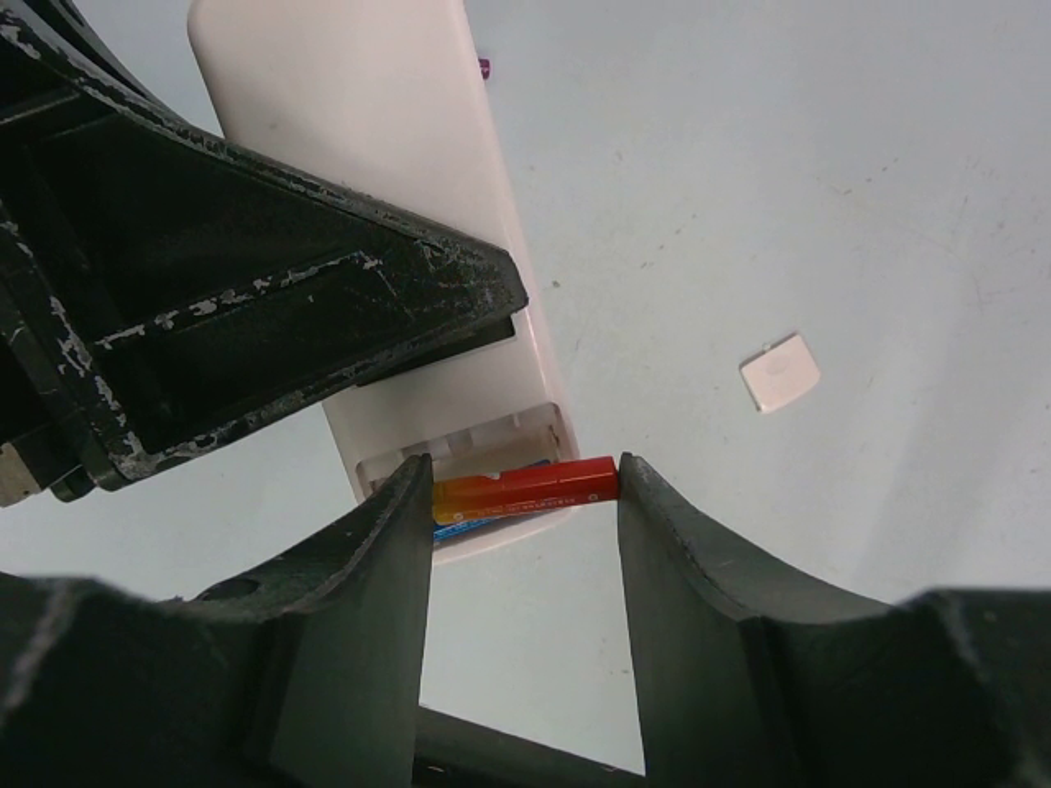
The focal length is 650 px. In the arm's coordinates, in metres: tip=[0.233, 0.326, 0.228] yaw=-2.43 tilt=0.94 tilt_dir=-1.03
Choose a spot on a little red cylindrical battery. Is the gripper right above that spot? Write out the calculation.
Little red cylindrical battery: pixel (560, 485)
Going straight down, the gripper lands at: (527, 470)
Offset right in the image ~ 0.004 m
Offset up in the image ~ -0.003 m
Image right, in the arm's axes = (cos(yaw), sin(yaw)) = (cos(-2.43), sin(-2.43)) = (-0.757, -0.653)
Image up, in the arm's axes = (-sin(yaw), cos(yaw)) = (0.653, -0.757)
Move = offset right * image right + offset up * image up = 0.004 * (-0.757, -0.653) + (-0.003) * (0.653, -0.757) = (-0.005, 0.000) m
New position = tip + move = (0.233, 0.326) + (-0.005, 0.000) = (0.228, 0.326) m
Length of the move = sqrt((-0.005)**2 + 0.000**2) = 0.005 m
Lined up (within 0.02 m)? 0.005 < 0.02, so yes
